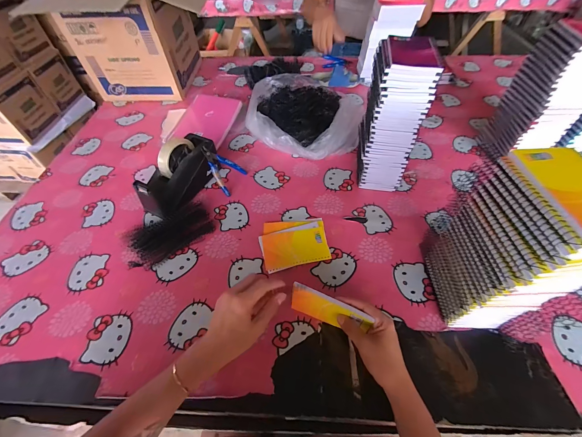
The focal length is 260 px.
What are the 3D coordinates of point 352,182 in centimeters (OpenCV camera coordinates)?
(15.8, -9.3, 67.4)

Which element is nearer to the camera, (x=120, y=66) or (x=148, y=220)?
(x=148, y=220)

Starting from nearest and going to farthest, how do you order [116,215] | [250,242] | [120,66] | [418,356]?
[418,356]
[250,242]
[116,215]
[120,66]

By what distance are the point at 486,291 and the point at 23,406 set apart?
0.706 m

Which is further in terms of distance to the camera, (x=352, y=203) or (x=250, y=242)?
(x=352, y=203)

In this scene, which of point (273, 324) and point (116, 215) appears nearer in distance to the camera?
point (273, 324)

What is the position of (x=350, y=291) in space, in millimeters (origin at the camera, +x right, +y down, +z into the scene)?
(112, 138, 501)

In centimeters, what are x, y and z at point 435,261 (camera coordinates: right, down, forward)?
(26.4, 7.8, 48.1)

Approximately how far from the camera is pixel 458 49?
7.279 feet

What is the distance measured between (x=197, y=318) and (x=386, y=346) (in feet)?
1.052

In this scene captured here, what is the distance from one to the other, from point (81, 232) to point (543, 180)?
2.709ft

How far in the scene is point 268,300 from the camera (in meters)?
0.393

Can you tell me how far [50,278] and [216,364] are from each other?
438 mm

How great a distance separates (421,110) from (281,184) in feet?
1.137

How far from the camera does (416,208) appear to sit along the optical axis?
0.618 metres

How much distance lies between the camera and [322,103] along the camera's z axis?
2.475ft

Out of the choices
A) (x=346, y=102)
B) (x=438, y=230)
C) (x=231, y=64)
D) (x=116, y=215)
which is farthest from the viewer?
(x=231, y=64)

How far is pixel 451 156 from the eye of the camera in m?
0.727

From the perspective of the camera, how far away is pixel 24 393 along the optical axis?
41.7 centimetres

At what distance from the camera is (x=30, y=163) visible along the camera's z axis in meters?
1.810

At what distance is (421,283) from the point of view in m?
0.505

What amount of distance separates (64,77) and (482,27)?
3098 mm

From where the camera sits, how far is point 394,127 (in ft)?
1.703
